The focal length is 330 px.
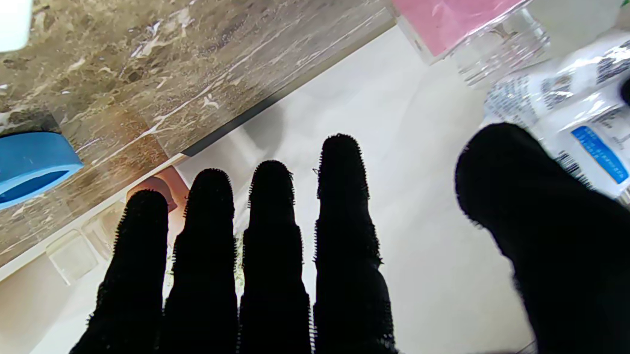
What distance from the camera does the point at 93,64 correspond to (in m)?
0.17

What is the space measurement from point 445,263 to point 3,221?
668 millimetres

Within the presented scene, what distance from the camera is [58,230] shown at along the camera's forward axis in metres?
0.44

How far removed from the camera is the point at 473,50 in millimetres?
205

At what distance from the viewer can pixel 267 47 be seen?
0.31 metres

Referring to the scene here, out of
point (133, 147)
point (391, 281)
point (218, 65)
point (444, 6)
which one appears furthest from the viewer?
point (391, 281)

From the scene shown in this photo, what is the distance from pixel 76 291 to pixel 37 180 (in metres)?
0.46

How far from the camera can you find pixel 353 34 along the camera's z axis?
489 mm

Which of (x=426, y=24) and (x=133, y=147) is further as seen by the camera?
(x=133, y=147)

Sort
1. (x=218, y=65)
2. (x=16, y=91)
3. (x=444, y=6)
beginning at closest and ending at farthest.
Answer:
(x=16, y=91), (x=444, y=6), (x=218, y=65)

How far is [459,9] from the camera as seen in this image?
7.57 inches

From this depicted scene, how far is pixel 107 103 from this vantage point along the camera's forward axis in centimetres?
21.4

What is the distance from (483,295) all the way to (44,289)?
0.79 metres

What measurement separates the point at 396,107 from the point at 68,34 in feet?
1.94

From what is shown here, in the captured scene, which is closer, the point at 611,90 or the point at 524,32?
the point at 524,32

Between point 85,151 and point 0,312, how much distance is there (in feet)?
1.56

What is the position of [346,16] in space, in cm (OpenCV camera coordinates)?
(3.6, -18.8, 38.7)

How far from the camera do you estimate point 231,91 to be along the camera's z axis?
36.9 centimetres

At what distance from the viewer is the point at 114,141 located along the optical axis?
28.0 centimetres

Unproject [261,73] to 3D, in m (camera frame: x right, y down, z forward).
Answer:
(-0.063, -0.120, 0.372)

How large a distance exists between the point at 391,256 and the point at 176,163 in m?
0.43

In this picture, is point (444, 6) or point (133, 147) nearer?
point (444, 6)

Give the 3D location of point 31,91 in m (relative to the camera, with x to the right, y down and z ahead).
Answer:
(-0.149, -0.045, 0.155)
